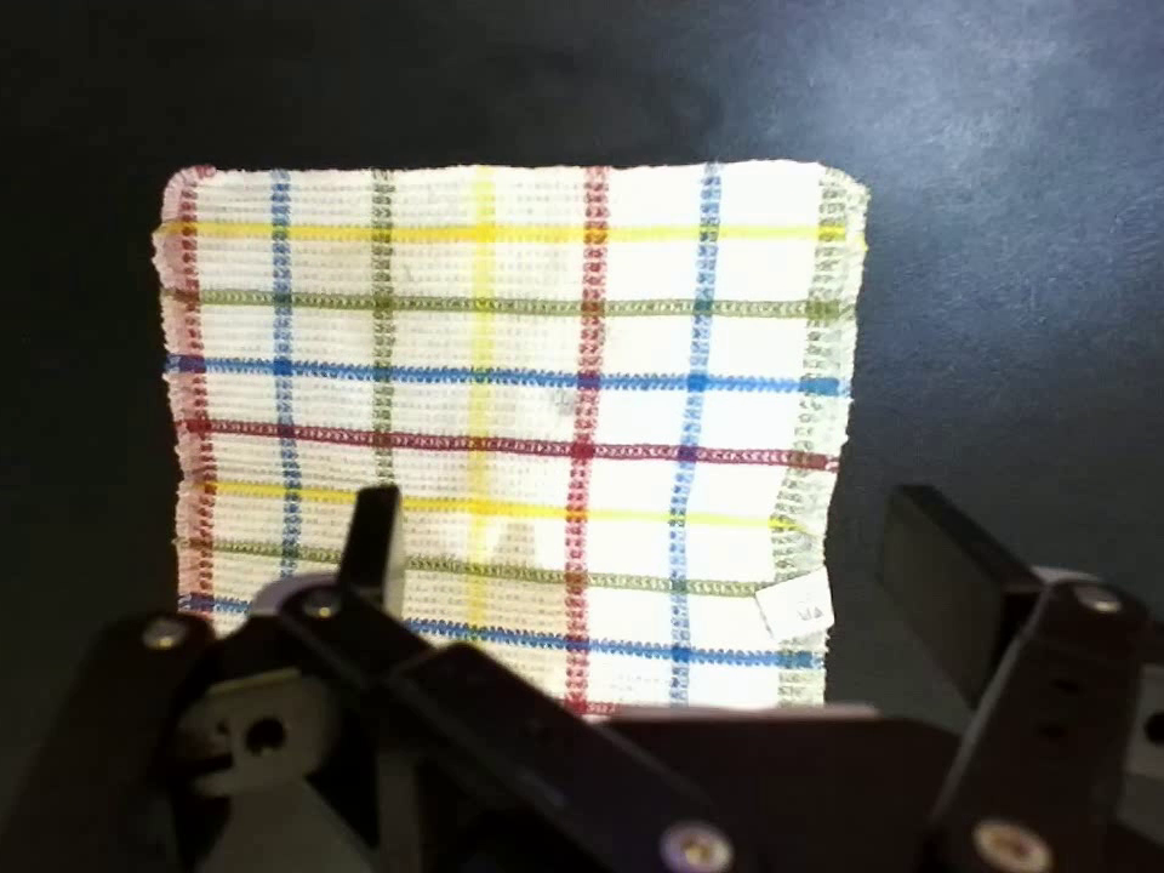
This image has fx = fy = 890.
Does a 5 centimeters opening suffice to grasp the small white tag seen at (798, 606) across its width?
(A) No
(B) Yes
(B)
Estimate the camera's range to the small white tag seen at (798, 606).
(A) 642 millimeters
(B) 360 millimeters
(B)
